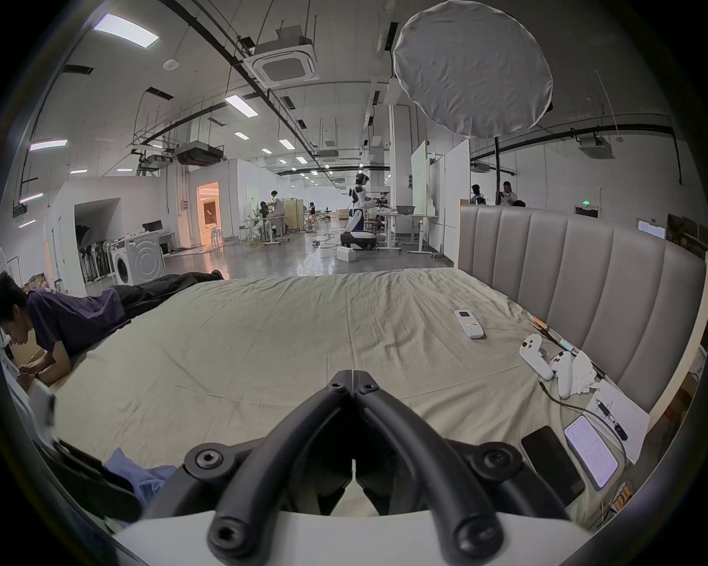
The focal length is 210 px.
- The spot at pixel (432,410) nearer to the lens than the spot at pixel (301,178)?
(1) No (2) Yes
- 2
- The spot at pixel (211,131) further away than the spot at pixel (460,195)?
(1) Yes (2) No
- 1
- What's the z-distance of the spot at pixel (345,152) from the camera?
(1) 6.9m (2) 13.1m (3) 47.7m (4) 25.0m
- 1
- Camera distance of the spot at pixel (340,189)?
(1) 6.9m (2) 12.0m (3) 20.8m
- 1
